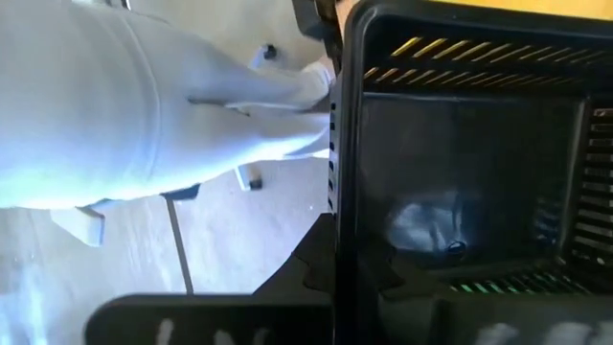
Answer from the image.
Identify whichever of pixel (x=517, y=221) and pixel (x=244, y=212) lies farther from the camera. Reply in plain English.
Pixel (x=244, y=212) lies farther out.
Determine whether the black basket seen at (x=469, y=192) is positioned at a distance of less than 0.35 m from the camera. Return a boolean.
true
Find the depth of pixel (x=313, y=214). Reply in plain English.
About 1.335 m from the camera.
